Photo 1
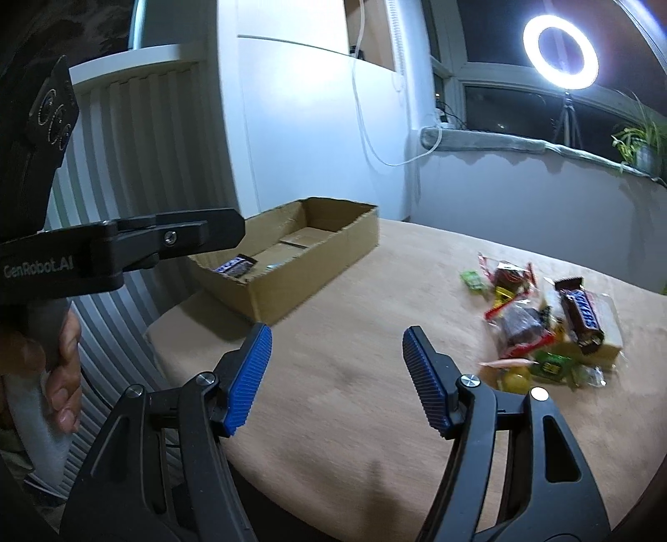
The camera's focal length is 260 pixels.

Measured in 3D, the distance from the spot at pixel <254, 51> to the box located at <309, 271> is 38.0 centimetres.
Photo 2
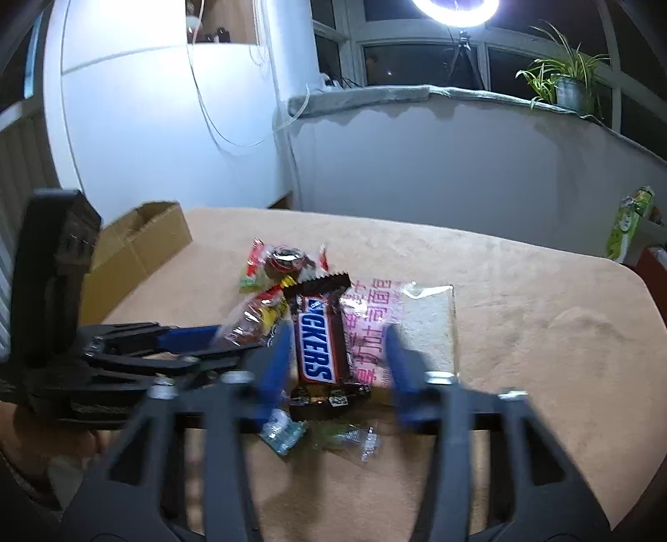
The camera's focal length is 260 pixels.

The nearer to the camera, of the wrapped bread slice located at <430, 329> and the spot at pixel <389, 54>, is the wrapped bread slice located at <430, 329>.
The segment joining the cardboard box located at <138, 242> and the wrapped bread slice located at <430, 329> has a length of 33.9 centimetres.
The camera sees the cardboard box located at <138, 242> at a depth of 26.0 centimetres.
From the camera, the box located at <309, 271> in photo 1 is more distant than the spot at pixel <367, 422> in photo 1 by 12.8 centimetres.
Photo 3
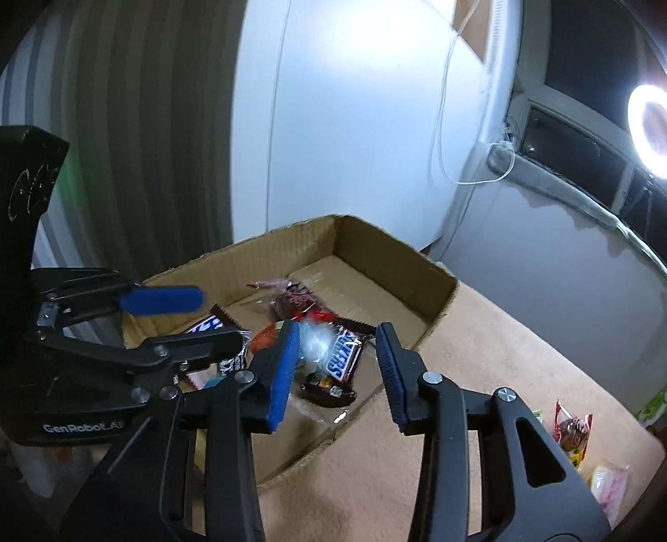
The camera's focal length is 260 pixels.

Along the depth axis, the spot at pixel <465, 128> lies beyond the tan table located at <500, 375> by 26.5 centimetres.
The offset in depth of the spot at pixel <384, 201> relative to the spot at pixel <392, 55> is 16.8 centimetres.
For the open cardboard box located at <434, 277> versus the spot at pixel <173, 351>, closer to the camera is the spot at pixel <173, 351>.
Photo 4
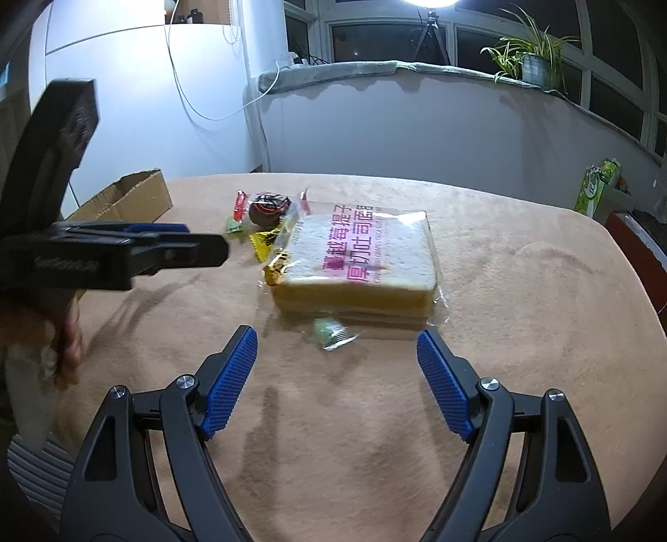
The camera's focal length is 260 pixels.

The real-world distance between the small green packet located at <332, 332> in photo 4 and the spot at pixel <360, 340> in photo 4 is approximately 1.9 centimetres.
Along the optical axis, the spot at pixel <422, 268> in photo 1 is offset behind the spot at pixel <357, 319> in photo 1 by 7.7 centimetres.
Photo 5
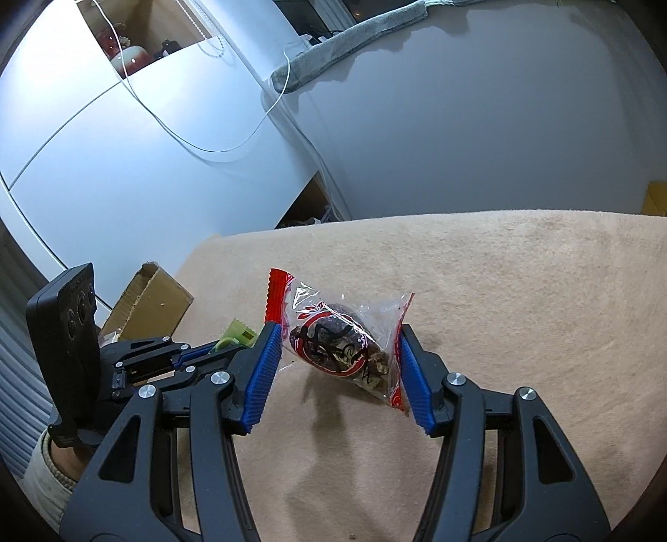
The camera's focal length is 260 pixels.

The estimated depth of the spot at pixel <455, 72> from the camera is 35.4 centimetres.
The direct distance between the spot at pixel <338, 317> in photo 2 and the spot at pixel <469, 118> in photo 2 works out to 64.0 centimetres.
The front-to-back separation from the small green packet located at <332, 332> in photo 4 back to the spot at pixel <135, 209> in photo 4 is 12.1 centimetres.
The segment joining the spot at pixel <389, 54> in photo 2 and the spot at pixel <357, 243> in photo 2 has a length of 136.8 centimetres.
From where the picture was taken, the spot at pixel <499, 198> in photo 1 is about 66.9 centimetres away.
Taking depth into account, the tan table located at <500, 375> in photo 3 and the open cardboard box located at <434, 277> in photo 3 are 13.3 centimetres apart.
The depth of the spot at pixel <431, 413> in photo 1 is 7.1 centimetres.
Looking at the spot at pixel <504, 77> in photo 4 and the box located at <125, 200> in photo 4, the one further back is the spot at pixel <504, 77> in photo 4.
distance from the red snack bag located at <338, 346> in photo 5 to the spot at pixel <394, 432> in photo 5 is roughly 5.4 centimetres
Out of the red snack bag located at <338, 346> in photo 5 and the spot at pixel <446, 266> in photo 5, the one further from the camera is the spot at pixel <446, 266> in photo 5.
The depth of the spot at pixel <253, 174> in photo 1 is 38.8 centimetres.
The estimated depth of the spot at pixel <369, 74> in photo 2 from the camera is 115.3 centimetres.
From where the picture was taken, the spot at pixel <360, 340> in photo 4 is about 15.1 centimetres away.
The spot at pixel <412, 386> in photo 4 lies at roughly 12.4 centimetres from the camera.
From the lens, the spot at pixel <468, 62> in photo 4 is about 90.6 centimetres away.
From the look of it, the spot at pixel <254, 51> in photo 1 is 30.5 centimetres from the camera.
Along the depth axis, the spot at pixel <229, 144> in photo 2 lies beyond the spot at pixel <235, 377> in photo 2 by 49.7 centimetres.
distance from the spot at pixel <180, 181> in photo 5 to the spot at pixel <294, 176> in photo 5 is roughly 32.5 centimetres
